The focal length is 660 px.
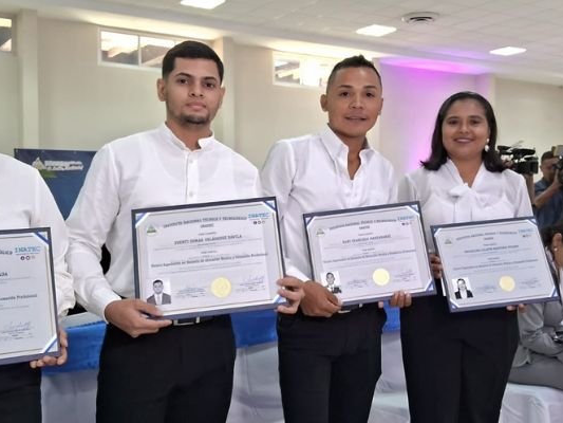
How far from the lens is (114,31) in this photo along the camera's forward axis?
9.23 meters

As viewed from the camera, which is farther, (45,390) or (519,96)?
(519,96)

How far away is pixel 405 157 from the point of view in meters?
12.4

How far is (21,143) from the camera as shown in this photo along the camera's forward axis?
8294 millimetres

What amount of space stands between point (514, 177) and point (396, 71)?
10017mm

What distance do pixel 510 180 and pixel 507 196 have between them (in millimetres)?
66

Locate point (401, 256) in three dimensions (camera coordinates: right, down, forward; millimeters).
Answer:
(384, 144, 2124)

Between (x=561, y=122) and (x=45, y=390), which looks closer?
(x=45, y=390)

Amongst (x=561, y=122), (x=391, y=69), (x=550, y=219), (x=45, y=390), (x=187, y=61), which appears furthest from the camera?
(x=561, y=122)

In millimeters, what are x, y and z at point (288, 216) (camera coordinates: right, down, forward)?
(24, 16, 2197)

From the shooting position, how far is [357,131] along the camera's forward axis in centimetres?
222

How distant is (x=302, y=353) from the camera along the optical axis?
203cm

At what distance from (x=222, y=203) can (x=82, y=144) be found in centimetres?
763

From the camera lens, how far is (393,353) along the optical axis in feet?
10.7

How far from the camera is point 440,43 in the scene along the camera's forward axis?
1084 cm

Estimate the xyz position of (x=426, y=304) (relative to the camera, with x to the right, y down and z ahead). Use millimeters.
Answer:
(506, 324, 2331)

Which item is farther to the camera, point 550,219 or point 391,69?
point 391,69

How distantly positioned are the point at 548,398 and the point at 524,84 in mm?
12234

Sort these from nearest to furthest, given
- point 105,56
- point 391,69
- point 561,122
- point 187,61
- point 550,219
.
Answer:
point 187,61
point 550,219
point 105,56
point 391,69
point 561,122

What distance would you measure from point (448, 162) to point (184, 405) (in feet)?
4.46

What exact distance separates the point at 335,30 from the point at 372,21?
0.73 meters

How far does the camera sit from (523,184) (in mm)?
2582

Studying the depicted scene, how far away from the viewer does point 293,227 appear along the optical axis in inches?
85.8
